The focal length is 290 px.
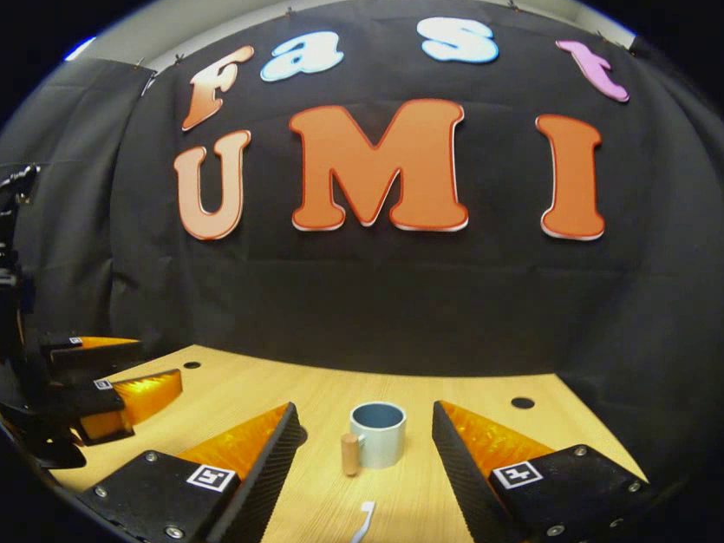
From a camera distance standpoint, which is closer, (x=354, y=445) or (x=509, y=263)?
(x=354, y=445)

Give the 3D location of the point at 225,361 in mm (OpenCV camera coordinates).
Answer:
(-390, 283, 682)

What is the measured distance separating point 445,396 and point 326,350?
0.31 m

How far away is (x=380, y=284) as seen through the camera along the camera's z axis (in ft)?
1.90

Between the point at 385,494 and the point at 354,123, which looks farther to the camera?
the point at 354,123

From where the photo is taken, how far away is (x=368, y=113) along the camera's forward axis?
1.584 ft

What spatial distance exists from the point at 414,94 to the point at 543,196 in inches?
13.68

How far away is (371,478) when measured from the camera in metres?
0.28

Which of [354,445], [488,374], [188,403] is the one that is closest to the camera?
[354,445]

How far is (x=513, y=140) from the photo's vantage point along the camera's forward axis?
43.7 cm

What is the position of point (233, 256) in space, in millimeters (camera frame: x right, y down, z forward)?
(-321, -46, 644)

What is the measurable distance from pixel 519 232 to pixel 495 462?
1.685 ft

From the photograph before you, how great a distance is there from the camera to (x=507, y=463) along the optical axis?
71 mm

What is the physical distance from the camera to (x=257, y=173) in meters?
0.57

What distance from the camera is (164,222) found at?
0.68 metres

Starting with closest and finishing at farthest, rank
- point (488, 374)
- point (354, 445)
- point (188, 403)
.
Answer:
point (354, 445) → point (188, 403) → point (488, 374)

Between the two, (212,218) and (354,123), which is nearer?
(354,123)

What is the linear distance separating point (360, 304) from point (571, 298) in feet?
1.58

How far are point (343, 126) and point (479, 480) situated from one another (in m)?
0.61

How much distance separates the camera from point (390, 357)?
0.62 meters

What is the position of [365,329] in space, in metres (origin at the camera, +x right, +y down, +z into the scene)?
(0.008, 0.148, 0.616)

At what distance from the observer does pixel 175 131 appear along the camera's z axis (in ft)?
2.04

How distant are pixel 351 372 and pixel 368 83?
30.20 inches
